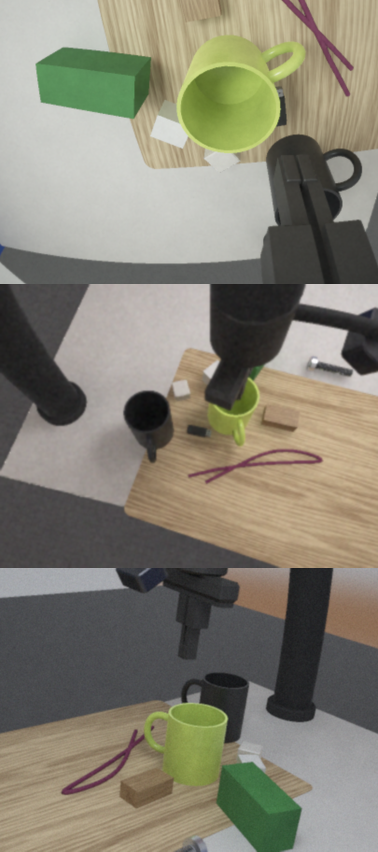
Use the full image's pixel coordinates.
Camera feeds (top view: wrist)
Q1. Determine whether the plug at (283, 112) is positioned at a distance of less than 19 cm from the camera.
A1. nope

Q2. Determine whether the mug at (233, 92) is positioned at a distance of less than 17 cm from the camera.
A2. nope

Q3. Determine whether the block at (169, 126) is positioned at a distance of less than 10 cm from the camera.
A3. nope

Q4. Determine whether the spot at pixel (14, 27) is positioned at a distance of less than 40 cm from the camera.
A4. yep

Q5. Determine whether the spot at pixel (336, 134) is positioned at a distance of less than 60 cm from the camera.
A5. yep

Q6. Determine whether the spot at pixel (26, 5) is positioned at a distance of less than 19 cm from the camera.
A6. nope

